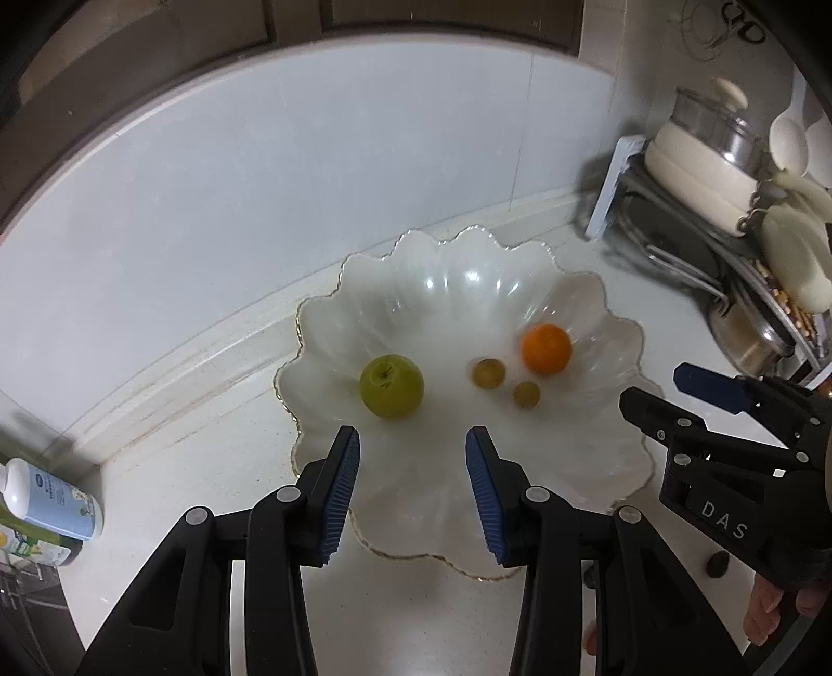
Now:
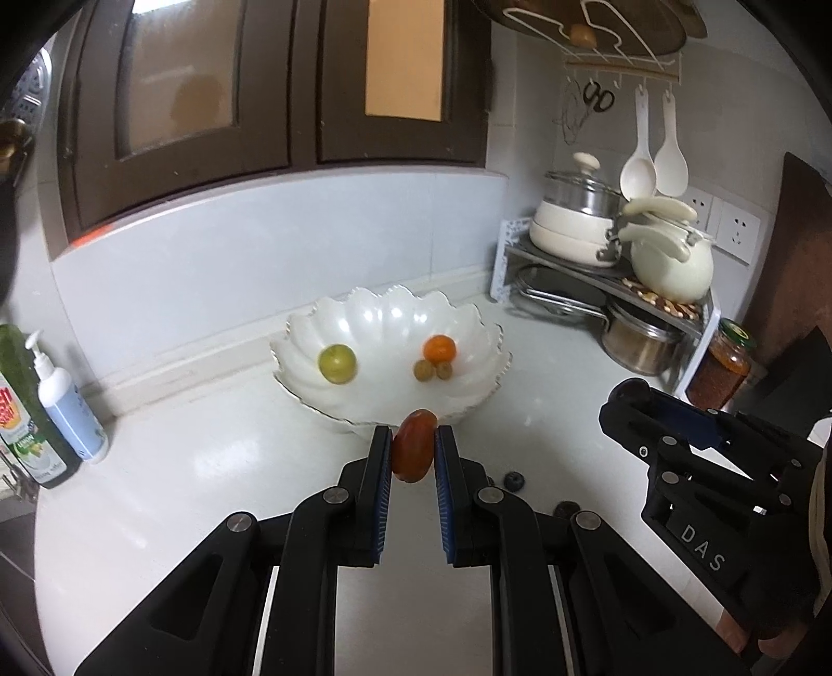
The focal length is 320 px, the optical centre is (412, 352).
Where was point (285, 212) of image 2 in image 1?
[265, 121]
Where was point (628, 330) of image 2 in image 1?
[745, 322]
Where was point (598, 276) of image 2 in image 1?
[733, 250]
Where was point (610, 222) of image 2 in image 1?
[754, 185]
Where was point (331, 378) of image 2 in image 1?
[380, 411]
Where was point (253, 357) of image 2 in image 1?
[253, 360]
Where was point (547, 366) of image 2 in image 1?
[663, 361]
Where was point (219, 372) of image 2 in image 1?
[207, 389]
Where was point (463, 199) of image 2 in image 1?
[563, 98]
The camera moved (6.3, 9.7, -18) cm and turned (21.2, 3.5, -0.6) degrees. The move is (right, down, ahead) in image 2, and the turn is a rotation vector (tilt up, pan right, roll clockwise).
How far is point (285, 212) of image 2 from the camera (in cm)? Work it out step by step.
Same point in image 1: (265, 121)
Lens distortion: too large to triangulate
Depth ~ 36.7 cm
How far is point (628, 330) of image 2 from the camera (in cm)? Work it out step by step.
Same point in image 1: (745, 322)
Lens distortion: too large to triangulate
Depth ~ 42.8 cm
